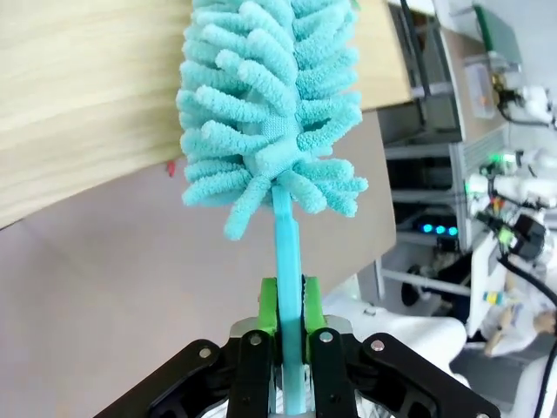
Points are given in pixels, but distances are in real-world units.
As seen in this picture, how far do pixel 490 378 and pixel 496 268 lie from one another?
1532 mm

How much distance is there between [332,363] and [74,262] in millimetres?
452

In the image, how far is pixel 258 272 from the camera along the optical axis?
0.61 m

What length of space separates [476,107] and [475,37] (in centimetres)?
63.8

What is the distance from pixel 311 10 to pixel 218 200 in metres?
0.10

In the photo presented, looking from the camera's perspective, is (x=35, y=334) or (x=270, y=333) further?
(x=35, y=334)

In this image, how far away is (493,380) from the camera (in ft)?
8.15

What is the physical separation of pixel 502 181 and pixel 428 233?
63.1cm

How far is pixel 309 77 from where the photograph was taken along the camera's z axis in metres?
0.13

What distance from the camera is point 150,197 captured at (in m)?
0.47

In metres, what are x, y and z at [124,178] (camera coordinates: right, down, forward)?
(-0.247, -0.068, 0.439)

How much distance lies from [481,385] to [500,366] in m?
0.30

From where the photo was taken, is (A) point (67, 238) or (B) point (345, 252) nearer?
(A) point (67, 238)

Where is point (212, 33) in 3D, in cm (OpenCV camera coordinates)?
(-3.0, -7.8, 11.1)

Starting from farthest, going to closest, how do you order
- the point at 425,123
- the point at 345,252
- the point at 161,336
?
1. the point at 425,123
2. the point at 345,252
3. the point at 161,336

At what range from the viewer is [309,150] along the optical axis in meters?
0.13

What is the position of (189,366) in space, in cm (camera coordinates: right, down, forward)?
(-3.0, 4.5, 8.9)

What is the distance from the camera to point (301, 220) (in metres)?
0.66

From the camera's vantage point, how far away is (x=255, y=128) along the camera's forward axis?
0.12 metres

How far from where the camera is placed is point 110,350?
0.44 meters

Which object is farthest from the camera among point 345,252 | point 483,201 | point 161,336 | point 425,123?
point 425,123

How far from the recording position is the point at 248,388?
3.26 inches

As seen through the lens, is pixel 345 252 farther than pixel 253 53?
Yes
